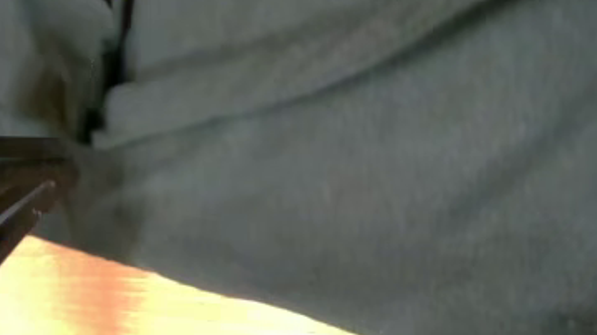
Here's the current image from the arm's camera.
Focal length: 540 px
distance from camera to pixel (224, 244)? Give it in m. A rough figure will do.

0.26

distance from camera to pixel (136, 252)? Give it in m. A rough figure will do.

0.33

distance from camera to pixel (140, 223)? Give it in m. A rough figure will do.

0.32

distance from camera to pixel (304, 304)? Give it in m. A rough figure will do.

0.23

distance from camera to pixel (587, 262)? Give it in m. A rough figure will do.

0.14

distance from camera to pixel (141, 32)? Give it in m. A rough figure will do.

0.28

